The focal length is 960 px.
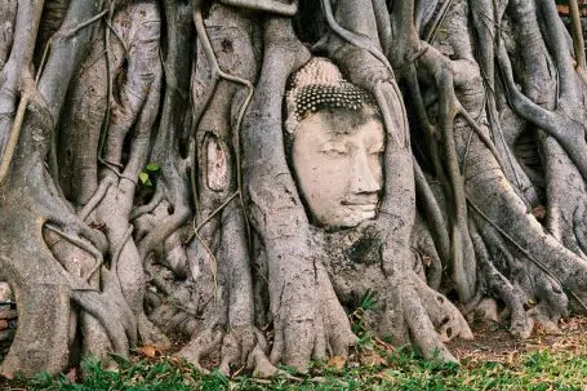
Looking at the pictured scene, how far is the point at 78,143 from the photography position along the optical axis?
171 inches

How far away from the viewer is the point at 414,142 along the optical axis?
16.8 feet

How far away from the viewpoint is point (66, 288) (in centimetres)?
392

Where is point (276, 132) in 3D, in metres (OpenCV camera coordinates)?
(-0.08, -0.29, 4.34)

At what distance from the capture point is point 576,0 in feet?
19.5

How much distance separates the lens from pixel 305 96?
442 cm

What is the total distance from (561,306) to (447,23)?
169 cm

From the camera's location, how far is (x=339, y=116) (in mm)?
4410

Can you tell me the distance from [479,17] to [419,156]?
903 mm

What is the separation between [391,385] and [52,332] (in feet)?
4.41

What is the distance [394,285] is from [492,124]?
1476 millimetres

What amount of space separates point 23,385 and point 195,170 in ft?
4.03

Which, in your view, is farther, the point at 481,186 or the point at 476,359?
the point at 481,186

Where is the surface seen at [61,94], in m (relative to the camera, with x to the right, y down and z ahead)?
(-1.01, -0.44, 4.21)

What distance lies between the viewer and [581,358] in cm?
408

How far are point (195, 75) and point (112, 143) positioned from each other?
49cm

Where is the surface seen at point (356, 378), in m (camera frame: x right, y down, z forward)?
(0.25, 0.71, 3.76)

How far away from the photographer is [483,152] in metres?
5.08

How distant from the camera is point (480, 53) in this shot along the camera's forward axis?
17.8 ft

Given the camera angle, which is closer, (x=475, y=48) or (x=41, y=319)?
(x=41, y=319)

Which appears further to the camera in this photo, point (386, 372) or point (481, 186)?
point (481, 186)
